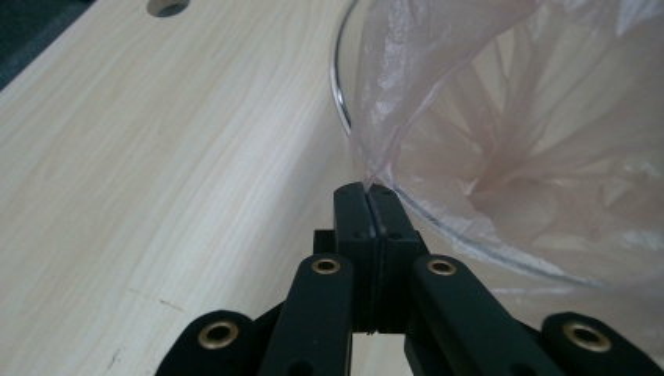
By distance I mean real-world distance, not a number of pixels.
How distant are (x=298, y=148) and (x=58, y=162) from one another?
0.702 feet

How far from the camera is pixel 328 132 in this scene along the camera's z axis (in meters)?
0.301

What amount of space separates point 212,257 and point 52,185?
6.42 inches

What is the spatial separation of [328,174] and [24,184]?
26.2 cm

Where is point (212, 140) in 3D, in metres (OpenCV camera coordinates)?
(-0.107, -0.043, 0.302)

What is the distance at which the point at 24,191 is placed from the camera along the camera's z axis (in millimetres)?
287

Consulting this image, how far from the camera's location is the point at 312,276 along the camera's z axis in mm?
71

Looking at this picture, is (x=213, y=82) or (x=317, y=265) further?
(x=213, y=82)

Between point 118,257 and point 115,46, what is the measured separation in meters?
0.241

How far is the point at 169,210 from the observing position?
27.3 centimetres

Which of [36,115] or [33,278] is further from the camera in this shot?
[36,115]

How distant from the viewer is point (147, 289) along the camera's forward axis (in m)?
0.246

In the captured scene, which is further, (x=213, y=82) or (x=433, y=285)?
(x=213, y=82)

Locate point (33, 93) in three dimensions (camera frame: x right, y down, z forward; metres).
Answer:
(-0.298, -0.095, 0.337)

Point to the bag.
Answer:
[439,102]

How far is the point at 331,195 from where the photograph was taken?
0.274 m

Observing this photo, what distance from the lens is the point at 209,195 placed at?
27.8 centimetres

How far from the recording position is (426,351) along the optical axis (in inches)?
2.79
